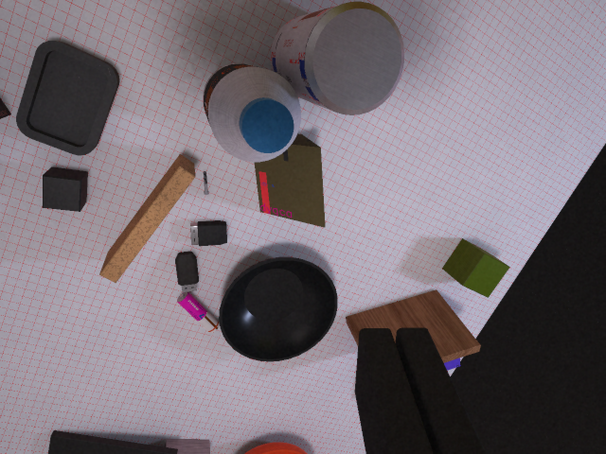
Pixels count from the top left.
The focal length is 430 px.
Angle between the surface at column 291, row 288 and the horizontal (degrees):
0
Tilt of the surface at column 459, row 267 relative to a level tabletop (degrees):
90
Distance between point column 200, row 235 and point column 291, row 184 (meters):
0.097
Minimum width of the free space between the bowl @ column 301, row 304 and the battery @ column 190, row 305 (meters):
0.015
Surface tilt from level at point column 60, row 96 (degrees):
0
